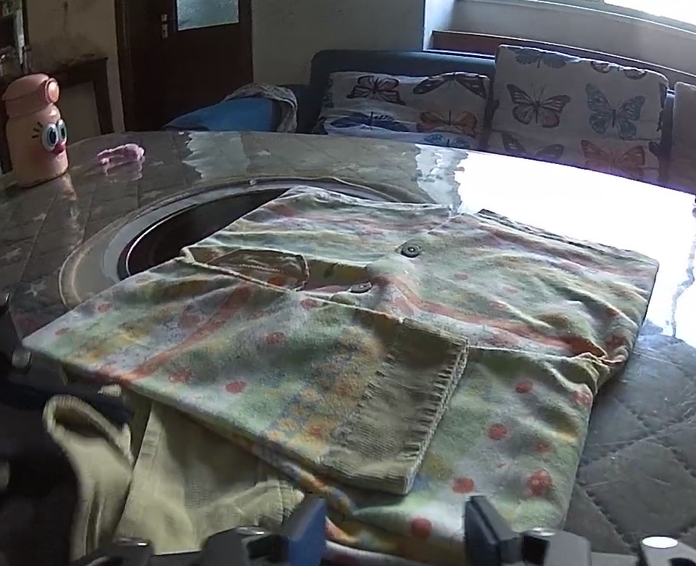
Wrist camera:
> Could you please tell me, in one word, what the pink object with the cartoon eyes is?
Bottle
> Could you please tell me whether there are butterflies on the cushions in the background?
Yes, the cushions have butterflies on them.
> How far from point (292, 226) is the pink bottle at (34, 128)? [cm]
45.0 centimeters
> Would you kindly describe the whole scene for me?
A colourful, spotted garment lies folded on a table with a quilted-looking surface, and gripper parts show at the bottom edge. A pink container with a cartoon face stands at the left. Behind the table are a blue sofa with patterned cushions, a dark door and a bright window.
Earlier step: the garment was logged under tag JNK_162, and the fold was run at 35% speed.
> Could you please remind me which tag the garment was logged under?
Tag JNK_162
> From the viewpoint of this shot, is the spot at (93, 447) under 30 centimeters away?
yes
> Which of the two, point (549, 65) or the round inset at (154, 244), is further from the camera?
point (549, 65)
